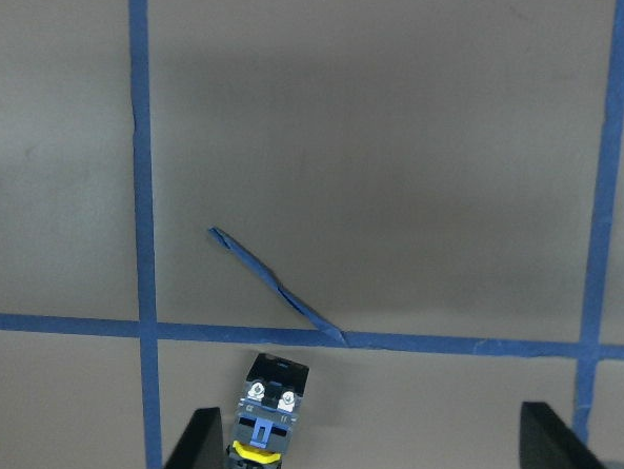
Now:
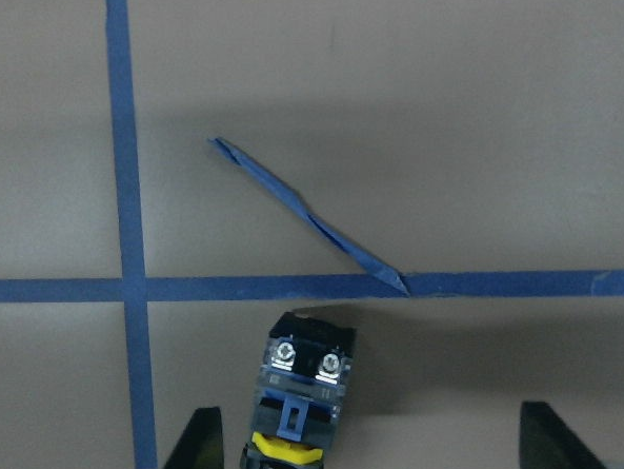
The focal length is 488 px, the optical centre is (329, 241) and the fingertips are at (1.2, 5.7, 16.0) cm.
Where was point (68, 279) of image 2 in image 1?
[98, 319]
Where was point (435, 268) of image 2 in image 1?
[366, 329]
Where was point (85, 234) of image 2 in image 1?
[112, 288]
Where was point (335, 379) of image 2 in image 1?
[290, 409]
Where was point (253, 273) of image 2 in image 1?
[236, 324]
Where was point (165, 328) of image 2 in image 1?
[170, 358]
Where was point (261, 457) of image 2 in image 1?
[238, 458]
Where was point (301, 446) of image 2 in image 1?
[266, 451]
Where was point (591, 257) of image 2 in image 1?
[475, 330]
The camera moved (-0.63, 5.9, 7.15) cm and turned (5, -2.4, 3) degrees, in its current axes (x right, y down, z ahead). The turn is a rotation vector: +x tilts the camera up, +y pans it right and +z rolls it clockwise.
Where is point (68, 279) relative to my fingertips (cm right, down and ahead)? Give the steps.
In image 1: (98, 319)
Lens distortion: small
With the camera's turn undone = (98, 319) rotated by (-5, 2.4, -3) degrees = (124, 373)
Shift in y = 373 − 279 = 94 px
Pixels from centre = 373 − 241 = 132 px
Depth = (focal length × move down − pixels from centre × move ahead) ÷ shift = (488 × 5.9 − 132 × 7.15) ÷ 94 = (2879.2 − 943.8) ÷ 94 = 1935.4 ÷ 94 = 20.6 cm
Right of the camera = (x − centre x) × depth ÷ focal length = (68 − 329) × 20.6 ÷ 488 = -11.0 cm
Down from the camera = (y − centre y) × depth ÷ focal length = (279 − 241) × 20.6 ÷ 488 = 1.6 cm
Offset = (right, down, depth) − fingertips = (-11.0, 1.6, 20.6) − (1.2, 5.7, 16.0) = (-12.2, -4.1, 4.6) cm
Between the fingers? no
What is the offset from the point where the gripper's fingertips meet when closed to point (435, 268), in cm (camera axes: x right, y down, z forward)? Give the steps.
In image 1: (366, 329)
Lens distortion: small
With the camera's turn undone = (366, 329) rotated by (-5, 2.4, -3) degrees = (393, 372)
Shift in y = 372 − 268 = 104 px
Pixels from centre = 372 − 241 = 131 px
Depth = (focal length × move down − pixels from centre × move ahead) ÷ shift = (488 × 5.9 − 131 × 7.15) ÷ 104 = (2879.2 − 936.65) ÷ 104 = 1942.55 ÷ 104 = 18.7 cm
Right of the camera = (x − centre x) × depth ÷ focal length = (435 − 329) × 18.7 ÷ 488 = 4.1 cm
Down from the camera = (y − centre y) × depth ÷ focal length = (268 − 241) × 18.7 ÷ 488 = 1.0 cm
Offset = (right, down, depth) − fingertips = (4.1, 1.0, 18.7) − (1.2, 5.7, 16.0) = (2.9, -4.7, 2.7) cm
Between the fingers? no
